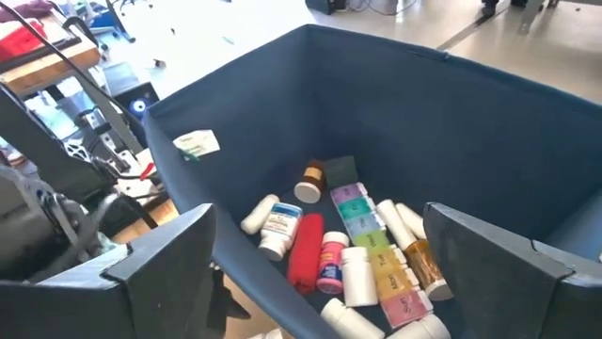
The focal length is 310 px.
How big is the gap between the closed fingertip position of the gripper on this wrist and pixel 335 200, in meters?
0.39

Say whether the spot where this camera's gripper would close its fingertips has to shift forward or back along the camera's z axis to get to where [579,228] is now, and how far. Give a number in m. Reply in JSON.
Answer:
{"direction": "forward", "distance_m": 0.116}

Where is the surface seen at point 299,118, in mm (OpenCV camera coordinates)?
(-1, -80, 497)

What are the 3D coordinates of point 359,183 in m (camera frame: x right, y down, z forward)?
(0.100, 0.026, 0.514)

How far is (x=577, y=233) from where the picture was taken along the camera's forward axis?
8.74 inches

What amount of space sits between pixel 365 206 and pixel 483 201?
0.17 m

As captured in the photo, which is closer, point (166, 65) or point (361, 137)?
point (361, 137)

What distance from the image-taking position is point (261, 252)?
449 millimetres

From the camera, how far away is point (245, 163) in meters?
0.46

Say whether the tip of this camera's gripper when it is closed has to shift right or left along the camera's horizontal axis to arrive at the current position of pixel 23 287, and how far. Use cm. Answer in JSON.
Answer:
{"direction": "left", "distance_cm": 4.6}

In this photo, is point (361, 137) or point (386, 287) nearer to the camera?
point (386, 287)

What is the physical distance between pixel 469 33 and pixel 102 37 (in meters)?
4.07

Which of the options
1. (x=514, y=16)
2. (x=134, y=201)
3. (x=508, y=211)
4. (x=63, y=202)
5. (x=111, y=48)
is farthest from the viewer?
(x=111, y=48)

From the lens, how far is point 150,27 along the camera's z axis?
3.77m

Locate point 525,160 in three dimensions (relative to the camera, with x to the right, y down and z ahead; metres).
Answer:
(0.226, -0.007, 0.305)

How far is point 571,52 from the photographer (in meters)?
2.13

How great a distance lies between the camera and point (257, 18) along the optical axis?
11.329ft

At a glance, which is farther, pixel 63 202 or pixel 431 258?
pixel 431 258

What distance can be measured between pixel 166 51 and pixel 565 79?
3.42 meters

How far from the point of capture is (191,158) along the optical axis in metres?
0.38

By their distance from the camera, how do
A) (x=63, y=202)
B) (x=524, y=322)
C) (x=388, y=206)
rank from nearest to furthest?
1. (x=524, y=322)
2. (x=63, y=202)
3. (x=388, y=206)

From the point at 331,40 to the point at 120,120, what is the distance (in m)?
1.40

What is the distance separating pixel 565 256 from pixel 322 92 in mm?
436

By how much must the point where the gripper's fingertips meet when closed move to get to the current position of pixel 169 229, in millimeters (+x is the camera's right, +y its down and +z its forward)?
(-46, -2, -26)

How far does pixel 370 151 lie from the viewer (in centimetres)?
47.7

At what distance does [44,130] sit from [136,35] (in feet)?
13.00

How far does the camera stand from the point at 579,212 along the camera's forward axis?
0.26 metres
